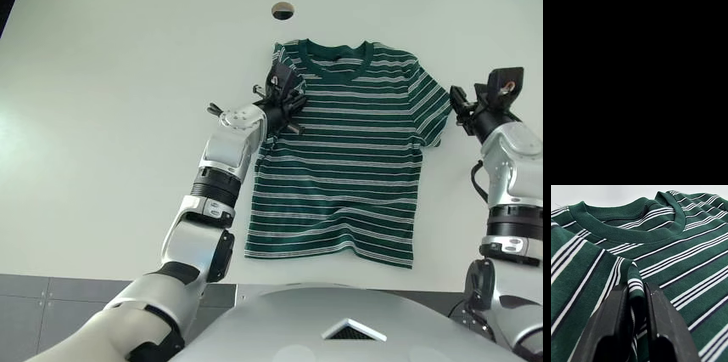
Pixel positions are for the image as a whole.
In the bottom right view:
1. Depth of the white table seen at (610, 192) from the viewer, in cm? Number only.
20
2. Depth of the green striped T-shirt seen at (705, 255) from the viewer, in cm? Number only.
13
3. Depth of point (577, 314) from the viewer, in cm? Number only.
7
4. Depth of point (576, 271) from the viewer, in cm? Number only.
8
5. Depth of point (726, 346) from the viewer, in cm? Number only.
7
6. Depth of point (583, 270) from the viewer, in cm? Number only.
9
